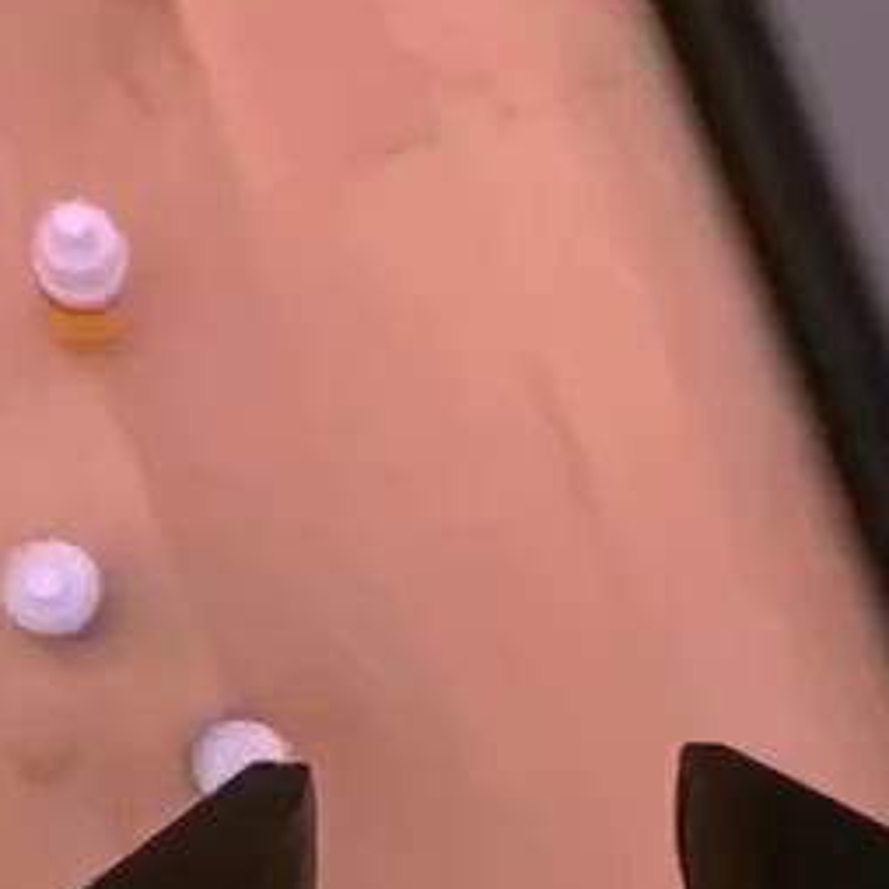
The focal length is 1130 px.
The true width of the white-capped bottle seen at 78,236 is 2 centimetres.
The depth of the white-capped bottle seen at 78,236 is 21 centimetres.
